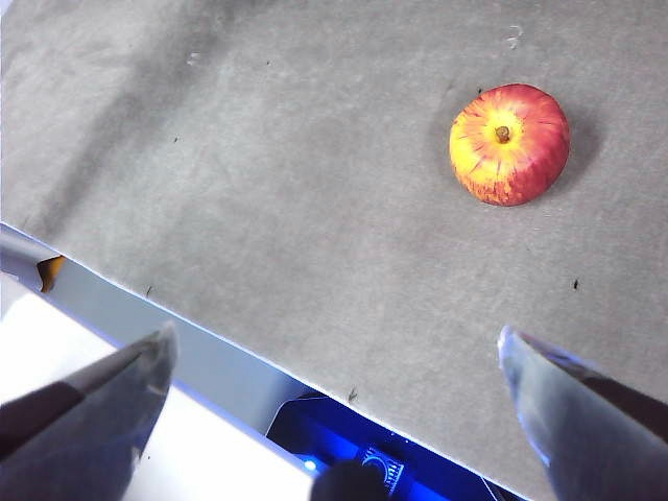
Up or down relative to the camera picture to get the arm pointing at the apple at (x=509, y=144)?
up
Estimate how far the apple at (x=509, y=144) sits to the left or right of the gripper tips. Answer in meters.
right by 0.099 m
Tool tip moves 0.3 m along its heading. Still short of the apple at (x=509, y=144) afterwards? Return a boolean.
false
